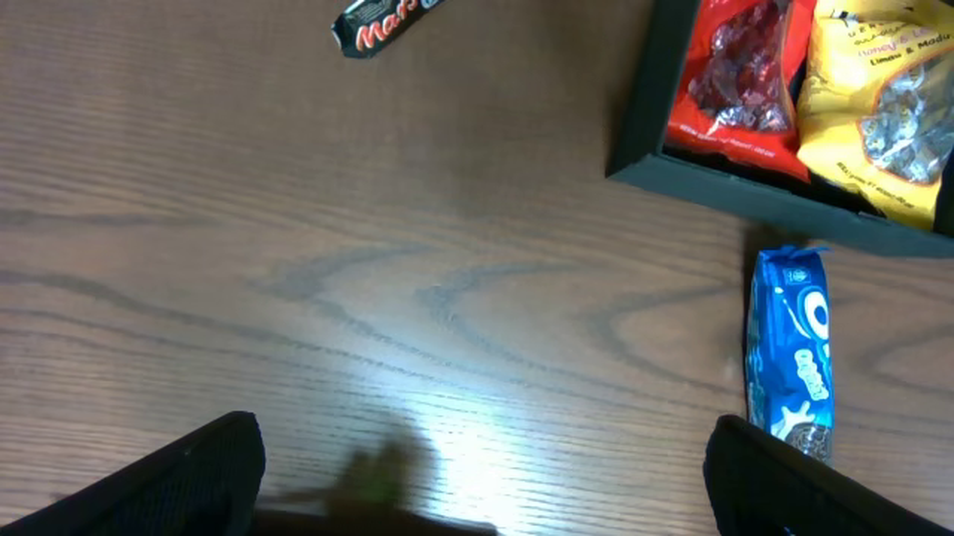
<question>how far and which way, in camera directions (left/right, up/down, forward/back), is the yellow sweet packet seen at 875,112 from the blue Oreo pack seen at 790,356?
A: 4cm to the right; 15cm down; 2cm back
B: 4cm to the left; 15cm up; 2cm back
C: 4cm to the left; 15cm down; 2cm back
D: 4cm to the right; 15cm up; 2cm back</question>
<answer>D</answer>
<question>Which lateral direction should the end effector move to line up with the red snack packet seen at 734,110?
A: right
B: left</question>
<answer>A</answer>
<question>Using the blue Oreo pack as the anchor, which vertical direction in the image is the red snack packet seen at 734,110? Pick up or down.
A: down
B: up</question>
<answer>B</answer>
